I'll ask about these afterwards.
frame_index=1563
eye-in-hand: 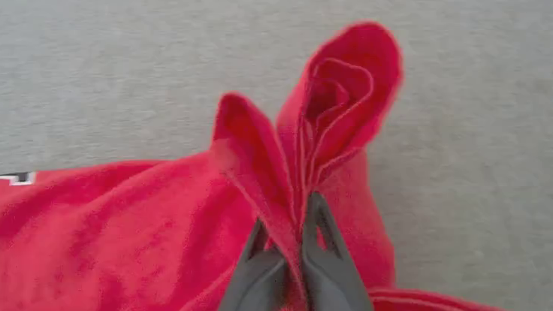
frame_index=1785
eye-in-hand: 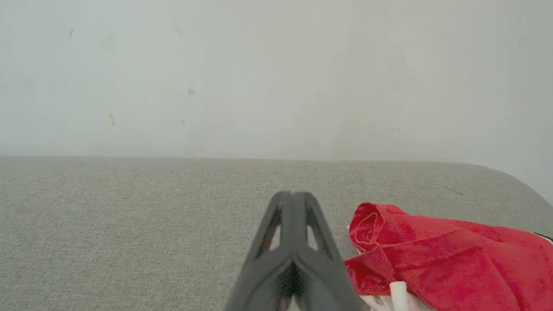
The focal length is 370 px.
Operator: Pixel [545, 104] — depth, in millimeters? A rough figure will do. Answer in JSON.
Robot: {"result_mm": 541}
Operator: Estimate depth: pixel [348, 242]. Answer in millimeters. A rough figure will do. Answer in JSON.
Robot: {"result_mm": 307}
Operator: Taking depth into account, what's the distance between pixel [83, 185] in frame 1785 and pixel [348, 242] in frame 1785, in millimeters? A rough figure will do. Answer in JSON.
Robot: {"result_mm": 270}
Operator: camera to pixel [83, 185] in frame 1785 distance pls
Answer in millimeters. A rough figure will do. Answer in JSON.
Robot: {"result_mm": 385}
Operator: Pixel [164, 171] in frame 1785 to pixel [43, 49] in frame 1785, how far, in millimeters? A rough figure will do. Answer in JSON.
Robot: {"result_mm": 284}
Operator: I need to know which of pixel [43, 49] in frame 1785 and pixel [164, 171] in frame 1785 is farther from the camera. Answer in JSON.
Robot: {"result": "pixel [43, 49] in frame 1785"}
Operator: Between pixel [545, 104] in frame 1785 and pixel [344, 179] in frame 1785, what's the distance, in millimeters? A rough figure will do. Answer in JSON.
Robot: {"result_mm": 372}
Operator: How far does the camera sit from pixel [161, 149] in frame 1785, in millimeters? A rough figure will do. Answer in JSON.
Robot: {"result_mm": 601}
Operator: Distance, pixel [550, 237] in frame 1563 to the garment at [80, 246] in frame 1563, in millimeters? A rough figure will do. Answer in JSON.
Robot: {"result_mm": 205}
